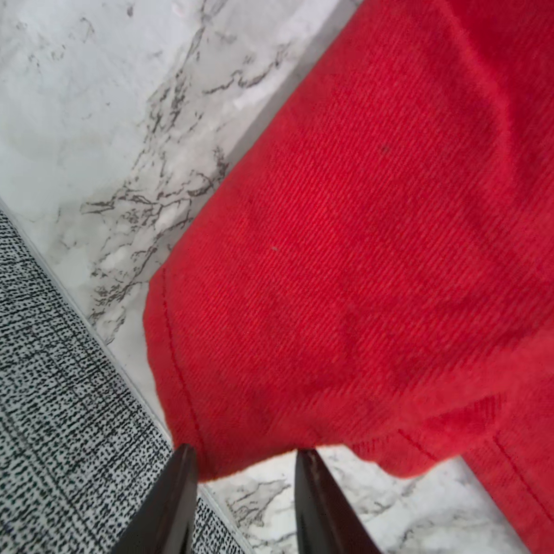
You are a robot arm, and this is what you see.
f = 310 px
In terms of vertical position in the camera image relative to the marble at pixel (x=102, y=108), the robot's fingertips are further down.
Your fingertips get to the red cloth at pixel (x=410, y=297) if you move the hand 0.052 m right, 0.042 m up and 0.020 m forward.
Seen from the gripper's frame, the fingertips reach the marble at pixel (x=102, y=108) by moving 0.060 m left, 0.090 m up and 0.090 m forward.
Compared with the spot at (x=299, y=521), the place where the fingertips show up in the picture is higher.
